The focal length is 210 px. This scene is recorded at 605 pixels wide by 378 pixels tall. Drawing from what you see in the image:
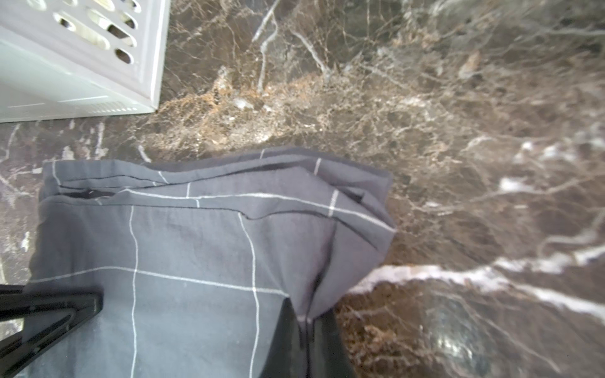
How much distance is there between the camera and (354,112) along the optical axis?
12.0cm

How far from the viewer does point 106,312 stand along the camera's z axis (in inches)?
5.78

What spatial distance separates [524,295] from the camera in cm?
9.1

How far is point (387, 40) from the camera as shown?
4.60 inches

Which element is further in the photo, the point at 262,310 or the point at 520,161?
the point at 262,310

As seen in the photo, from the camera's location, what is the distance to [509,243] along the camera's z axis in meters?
0.094

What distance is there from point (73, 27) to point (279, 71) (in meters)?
0.122

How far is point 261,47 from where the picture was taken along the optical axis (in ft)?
0.470

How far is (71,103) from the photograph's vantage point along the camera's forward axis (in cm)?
17.0

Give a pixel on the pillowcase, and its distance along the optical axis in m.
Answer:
(196,248), 0.133 m

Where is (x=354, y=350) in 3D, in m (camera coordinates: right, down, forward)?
(0.029, 0.079, 0.111)

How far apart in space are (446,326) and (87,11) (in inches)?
10.05

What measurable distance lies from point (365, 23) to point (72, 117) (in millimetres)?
278

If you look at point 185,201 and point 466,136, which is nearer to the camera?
point 466,136

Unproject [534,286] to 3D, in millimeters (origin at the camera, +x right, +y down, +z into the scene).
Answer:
(100, 39, 90)

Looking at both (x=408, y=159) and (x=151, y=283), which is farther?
(x=151, y=283)

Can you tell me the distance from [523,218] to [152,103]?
0.238 metres

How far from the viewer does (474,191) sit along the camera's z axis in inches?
3.92
